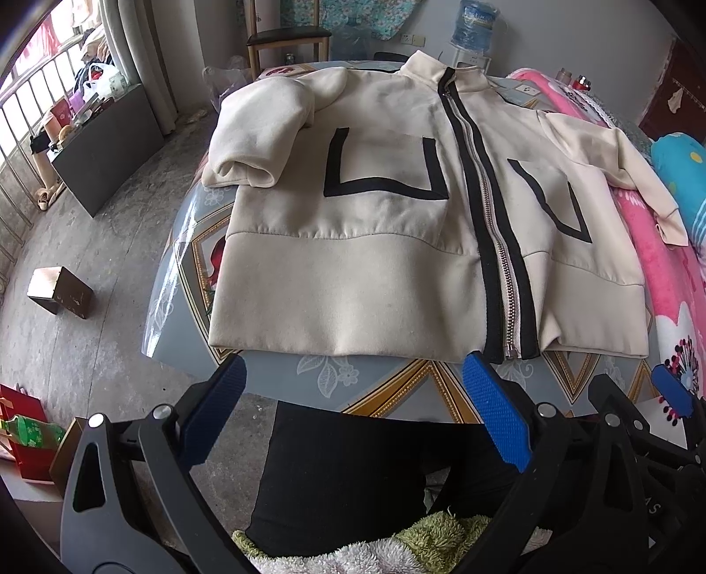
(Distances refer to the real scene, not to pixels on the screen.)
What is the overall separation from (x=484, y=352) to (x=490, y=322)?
0.023m

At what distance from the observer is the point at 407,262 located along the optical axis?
0.646ft

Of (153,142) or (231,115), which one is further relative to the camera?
(153,142)

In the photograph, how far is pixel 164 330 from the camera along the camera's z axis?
180mm

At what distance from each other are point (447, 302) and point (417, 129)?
23.8 cm

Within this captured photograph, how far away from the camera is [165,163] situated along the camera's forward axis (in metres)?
0.987

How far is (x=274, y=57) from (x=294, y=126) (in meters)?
1.789

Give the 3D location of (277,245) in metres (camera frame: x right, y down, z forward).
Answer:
(-0.059, -0.029, 0.203)

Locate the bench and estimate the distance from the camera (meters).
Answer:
(335, 379), 0.170 meters

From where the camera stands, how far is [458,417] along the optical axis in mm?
161

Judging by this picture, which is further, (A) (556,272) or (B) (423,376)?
(A) (556,272)

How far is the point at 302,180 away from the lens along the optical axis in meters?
0.238

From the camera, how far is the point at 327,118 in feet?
0.963

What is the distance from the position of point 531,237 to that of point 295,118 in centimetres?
25.1

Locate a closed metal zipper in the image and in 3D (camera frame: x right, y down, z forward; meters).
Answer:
(498, 247), at (0.126, -0.031, 0.210)

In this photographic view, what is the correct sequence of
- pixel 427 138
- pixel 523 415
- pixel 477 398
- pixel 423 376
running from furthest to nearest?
1. pixel 427 138
2. pixel 423 376
3. pixel 477 398
4. pixel 523 415

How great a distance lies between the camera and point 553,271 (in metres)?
0.204

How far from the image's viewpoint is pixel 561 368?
176mm

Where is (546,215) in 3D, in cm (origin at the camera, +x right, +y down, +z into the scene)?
(19.7, -6.9, 21.9)
